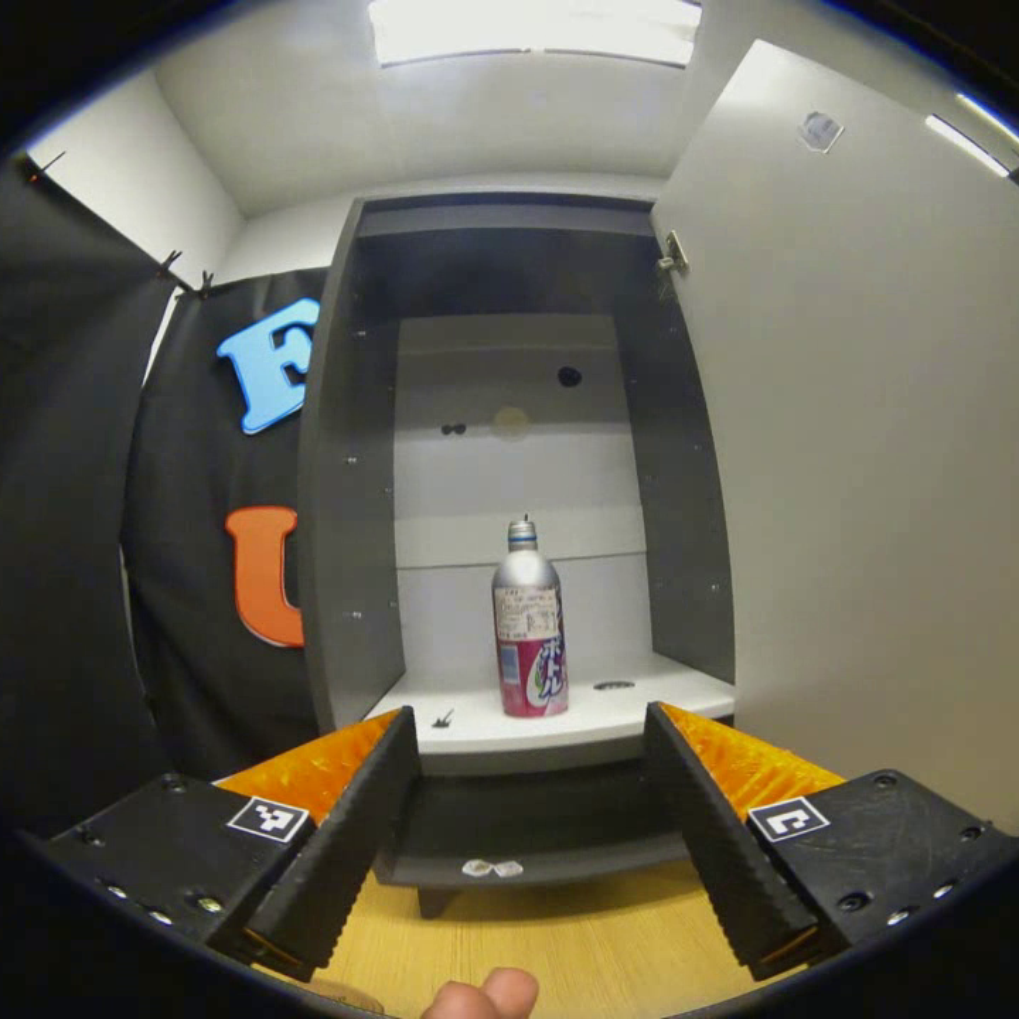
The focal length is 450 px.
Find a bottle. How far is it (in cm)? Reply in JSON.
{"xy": [530, 627], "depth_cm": 36.7}
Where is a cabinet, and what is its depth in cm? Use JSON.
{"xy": [348, 510], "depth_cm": 39.7}
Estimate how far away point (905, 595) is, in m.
0.180
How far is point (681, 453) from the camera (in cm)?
46.5
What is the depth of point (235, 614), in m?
0.670
